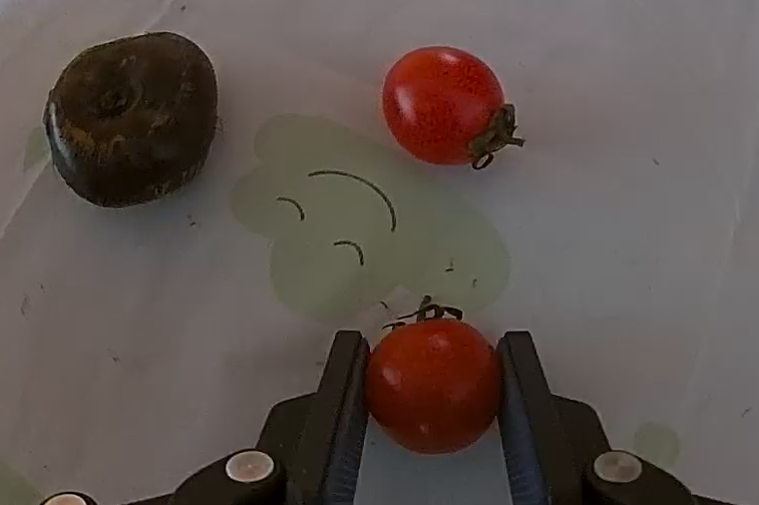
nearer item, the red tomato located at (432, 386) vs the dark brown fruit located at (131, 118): red tomato
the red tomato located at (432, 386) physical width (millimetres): 26
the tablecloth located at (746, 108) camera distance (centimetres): 15
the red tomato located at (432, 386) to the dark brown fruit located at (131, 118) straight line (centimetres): 9
